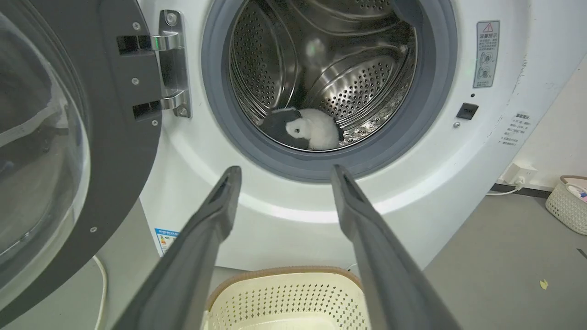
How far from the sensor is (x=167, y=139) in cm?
35.1

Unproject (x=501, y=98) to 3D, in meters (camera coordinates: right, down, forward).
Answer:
(0.283, -0.080, 0.284)

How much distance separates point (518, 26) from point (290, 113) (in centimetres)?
38.4

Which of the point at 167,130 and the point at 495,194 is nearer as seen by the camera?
the point at 167,130

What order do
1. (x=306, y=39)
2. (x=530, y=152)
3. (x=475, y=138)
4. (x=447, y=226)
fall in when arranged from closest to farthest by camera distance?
1. (x=475, y=138)
2. (x=447, y=226)
3. (x=306, y=39)
4. (x=530, y=152)

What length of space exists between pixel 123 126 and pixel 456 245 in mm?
925

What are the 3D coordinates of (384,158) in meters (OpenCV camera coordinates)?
(0.152, 0.000, 0.357)

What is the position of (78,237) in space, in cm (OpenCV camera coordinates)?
(-25.2, 9.4, 25.9)

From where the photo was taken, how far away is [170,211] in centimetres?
43.9

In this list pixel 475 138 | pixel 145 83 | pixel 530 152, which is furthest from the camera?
pixel 530 152

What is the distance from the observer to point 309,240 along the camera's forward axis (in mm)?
452

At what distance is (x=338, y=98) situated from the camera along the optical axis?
0.69m

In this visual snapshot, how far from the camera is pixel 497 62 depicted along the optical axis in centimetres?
27.0

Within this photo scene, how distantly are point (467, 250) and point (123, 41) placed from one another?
3.234ft

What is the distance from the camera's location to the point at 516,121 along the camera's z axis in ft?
0.95

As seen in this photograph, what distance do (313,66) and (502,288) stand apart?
0.84 meters

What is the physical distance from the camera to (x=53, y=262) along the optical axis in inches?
9.49

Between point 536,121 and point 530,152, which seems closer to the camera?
point 536,121

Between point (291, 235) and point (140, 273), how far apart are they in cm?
38.8

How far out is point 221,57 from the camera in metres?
0.30

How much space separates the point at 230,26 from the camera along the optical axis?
274mm

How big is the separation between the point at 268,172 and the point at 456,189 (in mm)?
313

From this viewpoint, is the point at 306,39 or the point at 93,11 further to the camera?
the point at 306,39
